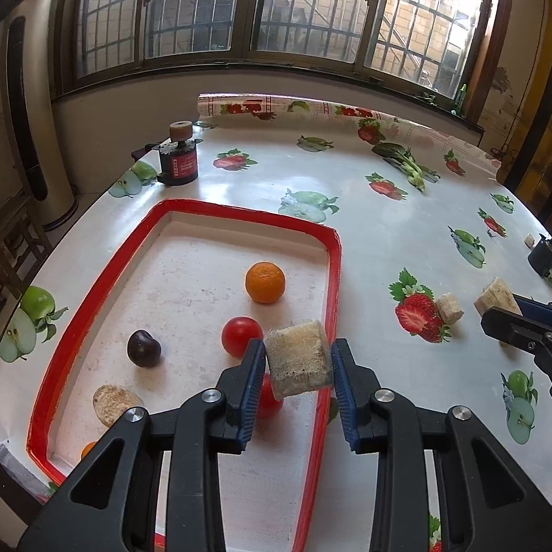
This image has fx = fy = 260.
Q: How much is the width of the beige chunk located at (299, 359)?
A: 2.6 centimetres
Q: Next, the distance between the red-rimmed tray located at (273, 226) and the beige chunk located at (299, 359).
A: 19.7 centimetres
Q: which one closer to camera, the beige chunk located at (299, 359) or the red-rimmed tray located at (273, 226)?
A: the beige chunk
